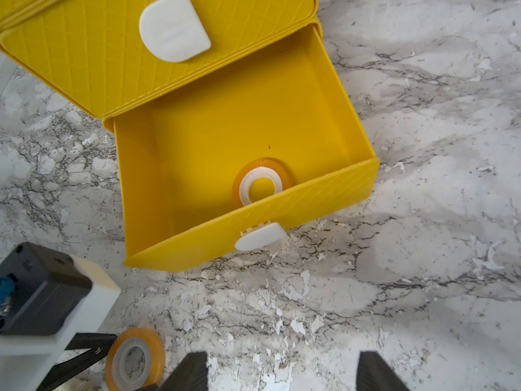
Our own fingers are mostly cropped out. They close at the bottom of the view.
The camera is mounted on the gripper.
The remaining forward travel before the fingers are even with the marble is 8.9 centimeters.
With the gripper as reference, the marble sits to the right.
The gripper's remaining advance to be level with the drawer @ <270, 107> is 21.9 centimeters.
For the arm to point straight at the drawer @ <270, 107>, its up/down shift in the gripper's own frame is 6.1 centimeters up.
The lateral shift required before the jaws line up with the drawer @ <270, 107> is 0.5 centimeters left.
